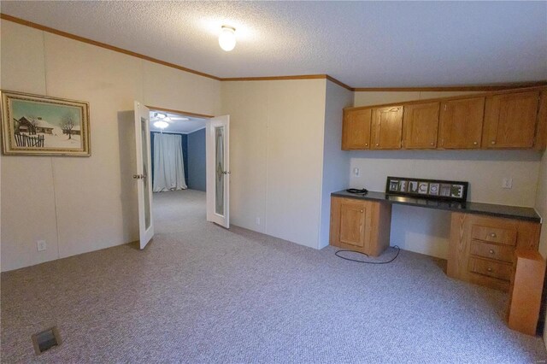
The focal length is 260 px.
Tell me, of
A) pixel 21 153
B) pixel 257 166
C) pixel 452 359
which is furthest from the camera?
pixel 257 166

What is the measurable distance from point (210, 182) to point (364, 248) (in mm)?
3000

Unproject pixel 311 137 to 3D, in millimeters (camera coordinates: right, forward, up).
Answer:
(545, 3707, 631)

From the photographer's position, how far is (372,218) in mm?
3535

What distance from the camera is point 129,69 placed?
3.54 meters

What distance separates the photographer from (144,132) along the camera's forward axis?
368cm

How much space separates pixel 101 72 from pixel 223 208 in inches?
105

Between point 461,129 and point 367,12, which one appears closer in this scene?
point 367,12

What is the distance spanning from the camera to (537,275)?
203 cm

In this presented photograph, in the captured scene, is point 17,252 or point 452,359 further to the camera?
point 17,252

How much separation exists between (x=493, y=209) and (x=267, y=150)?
2999 mm

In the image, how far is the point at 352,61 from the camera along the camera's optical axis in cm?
298

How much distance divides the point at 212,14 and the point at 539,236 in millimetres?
3673

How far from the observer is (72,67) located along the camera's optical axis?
10.1ft

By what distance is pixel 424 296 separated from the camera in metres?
2.58

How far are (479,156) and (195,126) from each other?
784cm

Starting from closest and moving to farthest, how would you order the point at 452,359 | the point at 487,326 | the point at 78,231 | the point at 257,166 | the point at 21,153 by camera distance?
1. the point at 452,359
2. the point at 487,326
3. the point at 21,153
4. the point at 78,231
5. the point at 257,166

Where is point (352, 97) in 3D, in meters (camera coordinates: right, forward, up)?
(1.28, 4.20, 1.37)

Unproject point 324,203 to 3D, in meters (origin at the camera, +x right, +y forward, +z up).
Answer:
(0.74, 3.77, -0.32)

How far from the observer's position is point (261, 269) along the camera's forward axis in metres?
3.07

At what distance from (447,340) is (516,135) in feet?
7.59

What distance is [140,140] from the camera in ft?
11.4
